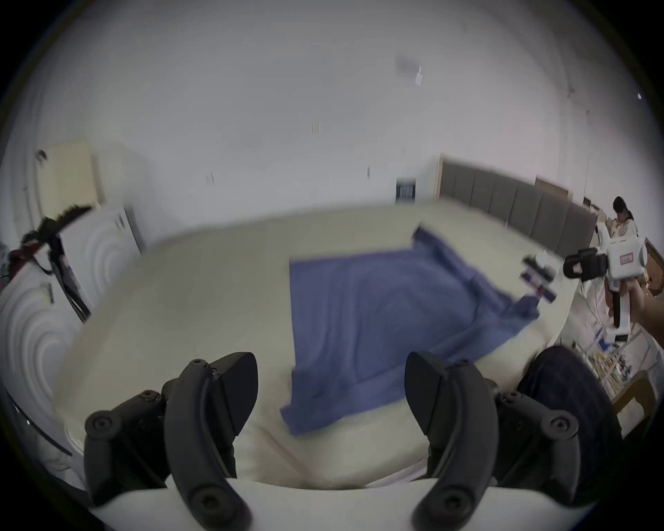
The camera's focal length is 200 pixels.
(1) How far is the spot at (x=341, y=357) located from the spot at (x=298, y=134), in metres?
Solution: 1.125 metres
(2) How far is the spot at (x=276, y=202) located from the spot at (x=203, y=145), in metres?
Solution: 0.571 metres
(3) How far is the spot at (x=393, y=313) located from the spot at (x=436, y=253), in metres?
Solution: 0.314 metres
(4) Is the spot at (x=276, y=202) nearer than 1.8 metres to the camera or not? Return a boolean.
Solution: true
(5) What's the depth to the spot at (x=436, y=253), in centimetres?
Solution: 59.2 centimetres
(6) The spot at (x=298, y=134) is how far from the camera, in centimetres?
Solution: 94.6 centimetres
